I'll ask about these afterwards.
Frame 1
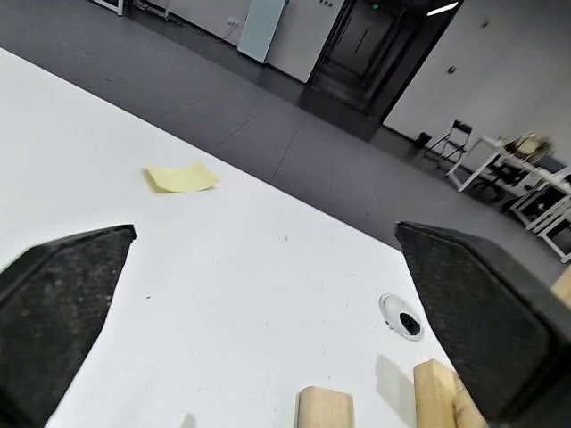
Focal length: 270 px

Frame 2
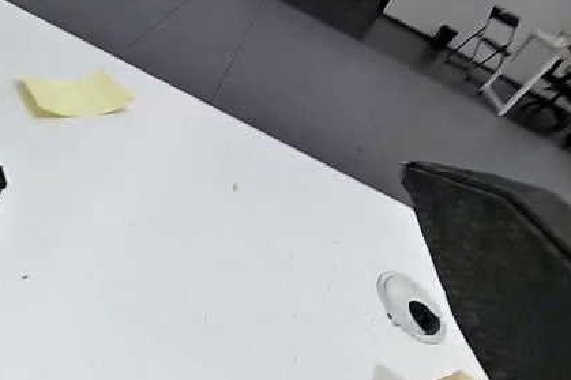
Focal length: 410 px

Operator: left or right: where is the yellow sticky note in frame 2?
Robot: Left
